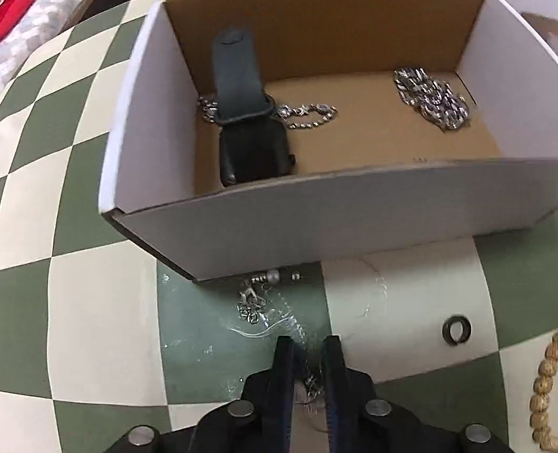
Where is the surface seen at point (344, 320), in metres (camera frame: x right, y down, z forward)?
(0.027, 0.039, 0.127)

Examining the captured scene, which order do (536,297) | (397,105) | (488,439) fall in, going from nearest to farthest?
(488,439) → (536,297) → (397,105)

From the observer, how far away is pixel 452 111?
0.158 m

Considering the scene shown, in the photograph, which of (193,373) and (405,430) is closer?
(405,430)

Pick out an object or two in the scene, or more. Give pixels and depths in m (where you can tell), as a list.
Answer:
- open white cardboard box [356,209]: 0.093 m
- black watch [244,114]: 0.116 m
- clear bag [260,309]

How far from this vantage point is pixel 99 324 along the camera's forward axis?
136 mm

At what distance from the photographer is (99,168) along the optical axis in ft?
0.565

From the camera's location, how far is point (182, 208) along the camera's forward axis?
77 mm

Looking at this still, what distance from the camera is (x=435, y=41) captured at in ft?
0.512

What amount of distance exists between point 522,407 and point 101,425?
201 mm

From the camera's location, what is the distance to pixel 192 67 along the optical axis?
0.161 meters

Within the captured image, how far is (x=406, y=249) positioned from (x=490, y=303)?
0.158 ft

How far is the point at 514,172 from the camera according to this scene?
0.079 metres

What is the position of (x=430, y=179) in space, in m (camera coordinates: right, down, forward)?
(0.040, -0.013, 0.079)

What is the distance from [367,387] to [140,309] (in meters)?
0.105

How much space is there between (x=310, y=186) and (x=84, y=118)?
20.1cm

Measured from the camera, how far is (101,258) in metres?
0.149

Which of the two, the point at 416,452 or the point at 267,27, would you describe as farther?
the point at 267,27
